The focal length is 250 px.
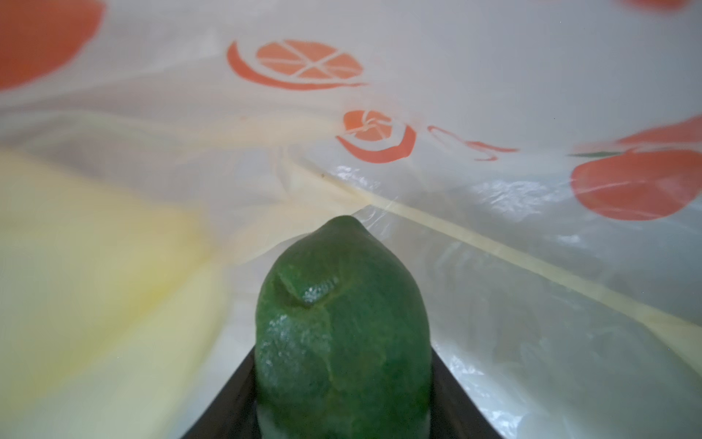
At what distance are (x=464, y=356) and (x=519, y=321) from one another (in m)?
0.04

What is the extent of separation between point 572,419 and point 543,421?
14 millimetres

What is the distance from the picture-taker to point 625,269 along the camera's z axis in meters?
0.14

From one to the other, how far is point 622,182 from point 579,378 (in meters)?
0.11

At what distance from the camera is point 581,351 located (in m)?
0.14

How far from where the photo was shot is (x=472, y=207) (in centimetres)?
18.0

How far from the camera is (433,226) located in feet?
0.62

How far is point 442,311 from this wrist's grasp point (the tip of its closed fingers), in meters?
0.11

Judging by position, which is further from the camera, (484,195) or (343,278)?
(484,195)

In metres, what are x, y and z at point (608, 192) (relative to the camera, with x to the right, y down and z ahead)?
(0.164, -0.011, 0.152)

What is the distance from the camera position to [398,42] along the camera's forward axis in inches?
9.36

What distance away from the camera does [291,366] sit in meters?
0.06

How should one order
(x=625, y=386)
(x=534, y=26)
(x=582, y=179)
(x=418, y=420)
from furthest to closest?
(x=534, y=26), (x=582, y=179), (x=625, y=386), (x=418, y=420)

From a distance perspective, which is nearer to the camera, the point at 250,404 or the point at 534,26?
the point at 250,404

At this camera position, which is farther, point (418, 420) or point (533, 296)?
point (533, 296)

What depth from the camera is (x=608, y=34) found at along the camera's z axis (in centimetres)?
17.1

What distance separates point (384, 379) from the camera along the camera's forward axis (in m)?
0.06

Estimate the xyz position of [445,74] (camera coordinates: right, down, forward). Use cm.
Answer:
(8.8, -11.0, 21.1)

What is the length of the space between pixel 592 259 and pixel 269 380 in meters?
0.19

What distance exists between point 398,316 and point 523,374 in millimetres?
143

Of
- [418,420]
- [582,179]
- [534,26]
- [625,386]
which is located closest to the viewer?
[418,420]

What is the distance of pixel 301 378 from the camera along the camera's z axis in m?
0.06

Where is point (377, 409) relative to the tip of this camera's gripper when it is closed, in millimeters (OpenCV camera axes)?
(10, -5, -33)

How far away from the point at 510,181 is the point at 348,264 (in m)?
0.16

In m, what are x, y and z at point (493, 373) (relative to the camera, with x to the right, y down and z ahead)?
(0.096, 0.096, 0.156)

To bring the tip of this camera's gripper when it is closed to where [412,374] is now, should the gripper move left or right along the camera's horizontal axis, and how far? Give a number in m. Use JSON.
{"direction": "right", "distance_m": 0.020}

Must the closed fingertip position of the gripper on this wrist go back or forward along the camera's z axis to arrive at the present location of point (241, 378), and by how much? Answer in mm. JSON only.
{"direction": "back", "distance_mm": 20}
